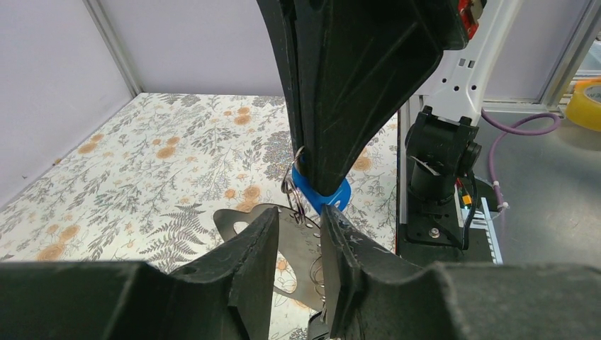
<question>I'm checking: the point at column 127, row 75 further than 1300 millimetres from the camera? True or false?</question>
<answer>False</answer>
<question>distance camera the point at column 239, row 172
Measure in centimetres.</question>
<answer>57</answer>
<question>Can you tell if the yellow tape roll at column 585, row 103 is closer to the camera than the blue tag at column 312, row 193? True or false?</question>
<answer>False</answer>
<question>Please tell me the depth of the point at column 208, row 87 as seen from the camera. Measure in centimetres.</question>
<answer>83</answer>
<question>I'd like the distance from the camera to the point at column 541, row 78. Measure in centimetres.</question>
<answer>61</answer>
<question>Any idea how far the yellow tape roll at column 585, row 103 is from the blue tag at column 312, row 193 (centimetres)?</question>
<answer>68</answer>
